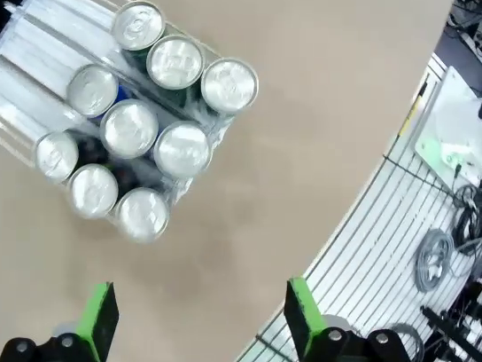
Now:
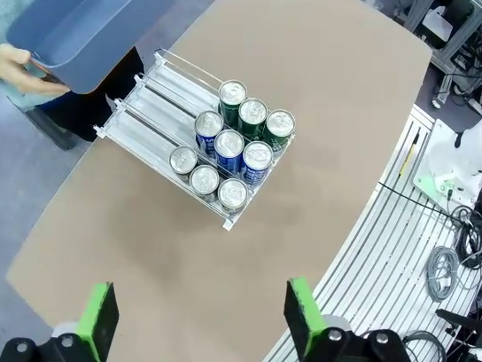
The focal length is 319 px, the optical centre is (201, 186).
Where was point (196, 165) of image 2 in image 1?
[77, 165]
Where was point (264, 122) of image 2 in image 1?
[198, 84]
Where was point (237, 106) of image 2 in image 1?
[146, 53]
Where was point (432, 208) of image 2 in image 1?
[433, 182]
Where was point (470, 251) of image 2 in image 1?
[467, 236]
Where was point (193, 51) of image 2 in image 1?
out of view
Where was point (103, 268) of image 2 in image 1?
[0, 282]
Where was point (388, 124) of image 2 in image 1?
[398, 75]
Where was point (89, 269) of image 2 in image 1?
out of view
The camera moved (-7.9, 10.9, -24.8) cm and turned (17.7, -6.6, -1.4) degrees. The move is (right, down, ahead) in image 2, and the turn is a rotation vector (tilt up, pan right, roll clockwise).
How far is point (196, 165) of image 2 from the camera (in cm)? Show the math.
In image 1: (77, 165)
Lens distortion: too large to triangulate
Estimated depth: about 56.1 cm
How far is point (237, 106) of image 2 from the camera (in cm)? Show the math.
In image 1: (146, 53)
Lens distortion: too large to triangulate
Estimated depth: about 56.6 cm
